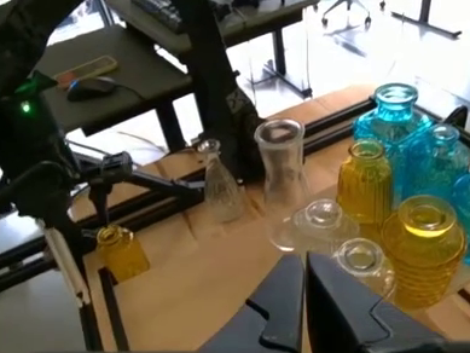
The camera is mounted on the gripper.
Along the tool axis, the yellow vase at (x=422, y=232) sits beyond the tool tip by 194 mm.
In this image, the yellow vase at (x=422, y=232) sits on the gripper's right.
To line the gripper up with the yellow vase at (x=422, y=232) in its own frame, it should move 117 mm right and 81 mm down.
